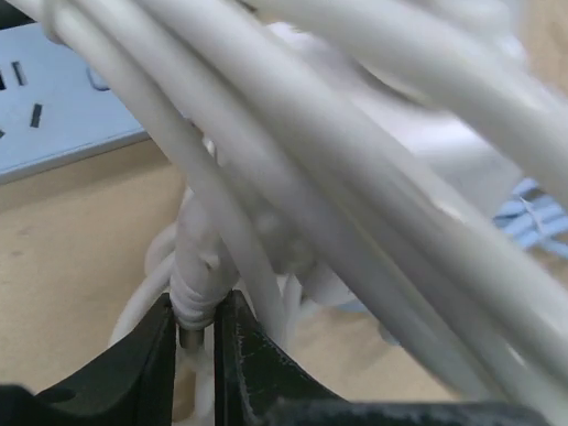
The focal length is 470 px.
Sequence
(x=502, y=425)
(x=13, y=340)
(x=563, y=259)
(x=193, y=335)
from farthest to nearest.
(x=563, y=259) > (x=13, y=340) > (x=193, y=335) > (x=502, y=425)

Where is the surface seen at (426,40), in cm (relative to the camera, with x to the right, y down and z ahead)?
(1.9, -2.4, 6.7)

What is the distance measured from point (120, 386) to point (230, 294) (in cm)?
5.2

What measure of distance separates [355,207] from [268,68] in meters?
0.027

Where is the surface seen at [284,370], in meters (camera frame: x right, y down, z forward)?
(0.000, 0.030, 0.090)

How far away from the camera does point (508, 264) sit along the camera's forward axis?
0.252ft

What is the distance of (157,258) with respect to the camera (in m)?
0.178

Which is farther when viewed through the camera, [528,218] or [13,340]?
[528,218]

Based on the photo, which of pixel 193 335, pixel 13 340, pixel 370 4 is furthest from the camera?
pixel 13 340

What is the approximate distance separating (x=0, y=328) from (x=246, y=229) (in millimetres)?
116

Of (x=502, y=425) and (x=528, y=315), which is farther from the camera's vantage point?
(x=528, y=315)

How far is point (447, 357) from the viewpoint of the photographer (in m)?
0.090

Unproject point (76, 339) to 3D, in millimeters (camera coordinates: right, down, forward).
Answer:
(-78, 47, 168)

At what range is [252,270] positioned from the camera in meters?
0.106

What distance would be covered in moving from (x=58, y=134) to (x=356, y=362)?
158 millimetres

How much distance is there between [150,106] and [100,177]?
100 mm

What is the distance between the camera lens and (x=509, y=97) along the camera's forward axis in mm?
68

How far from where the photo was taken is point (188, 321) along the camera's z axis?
0.401ft

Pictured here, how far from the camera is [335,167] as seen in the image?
7.7 centimetres

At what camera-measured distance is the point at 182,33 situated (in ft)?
0.250

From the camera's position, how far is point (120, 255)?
0.579 feet

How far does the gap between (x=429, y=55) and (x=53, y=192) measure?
14.6 centimetres

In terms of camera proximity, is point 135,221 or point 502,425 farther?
point 135,221
